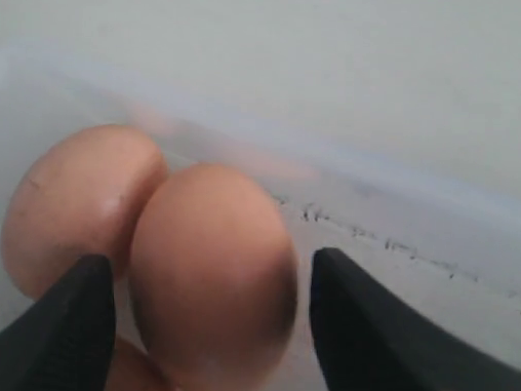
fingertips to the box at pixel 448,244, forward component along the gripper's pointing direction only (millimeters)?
~21 mm.
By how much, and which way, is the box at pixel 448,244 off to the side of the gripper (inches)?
Right: 2.6 in.
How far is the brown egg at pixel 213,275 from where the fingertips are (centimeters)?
~1.0 cm.
